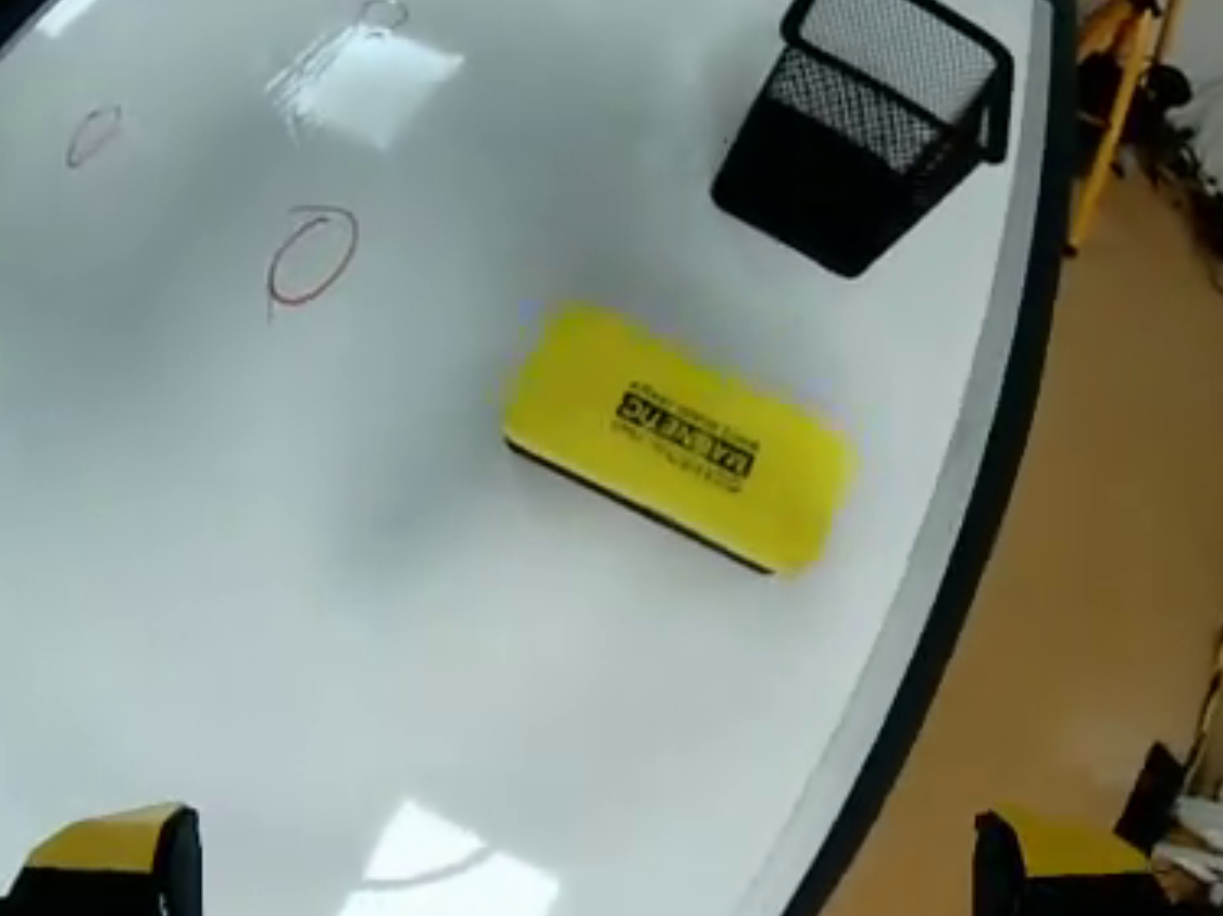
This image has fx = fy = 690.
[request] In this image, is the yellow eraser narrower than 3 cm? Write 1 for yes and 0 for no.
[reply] 0
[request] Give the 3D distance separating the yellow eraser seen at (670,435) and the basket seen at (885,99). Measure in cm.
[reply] 12.7
